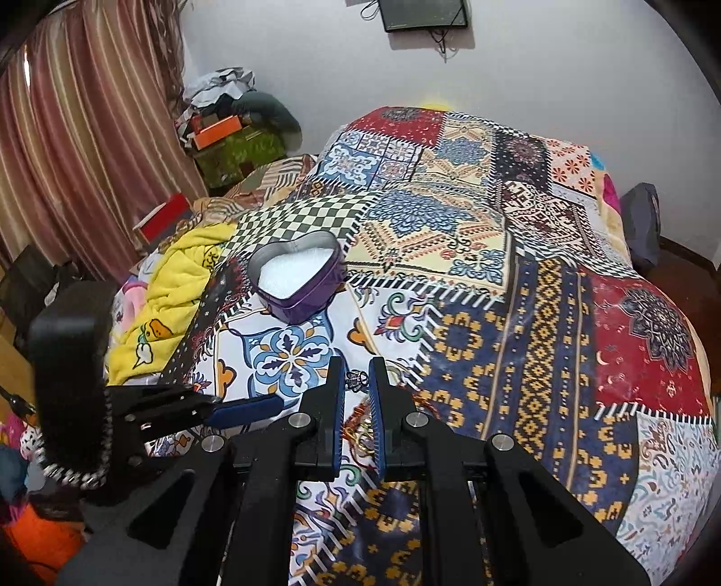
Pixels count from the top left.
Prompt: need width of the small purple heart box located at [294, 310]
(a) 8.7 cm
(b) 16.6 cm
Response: a

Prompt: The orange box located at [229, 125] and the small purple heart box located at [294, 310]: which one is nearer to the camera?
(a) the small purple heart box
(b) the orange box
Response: a

